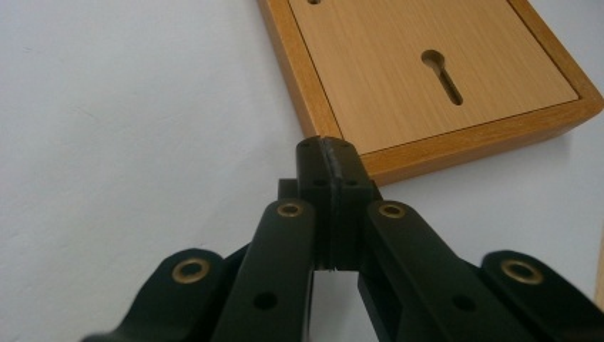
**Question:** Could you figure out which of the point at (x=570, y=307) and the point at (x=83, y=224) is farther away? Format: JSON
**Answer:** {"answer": "point at (x=83, y=224)"}

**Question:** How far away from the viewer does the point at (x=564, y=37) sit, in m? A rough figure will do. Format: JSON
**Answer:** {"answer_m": 0.18}

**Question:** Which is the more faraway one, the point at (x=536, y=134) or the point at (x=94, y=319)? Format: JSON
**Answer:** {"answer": "point at (x=536, y=134)"}

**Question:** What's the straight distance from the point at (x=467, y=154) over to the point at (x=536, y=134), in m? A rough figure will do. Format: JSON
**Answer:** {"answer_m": 0.03}

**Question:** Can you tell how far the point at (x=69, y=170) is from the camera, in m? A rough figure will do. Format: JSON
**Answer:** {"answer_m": 0.12}

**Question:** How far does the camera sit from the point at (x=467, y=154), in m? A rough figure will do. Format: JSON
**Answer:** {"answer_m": 0.13}

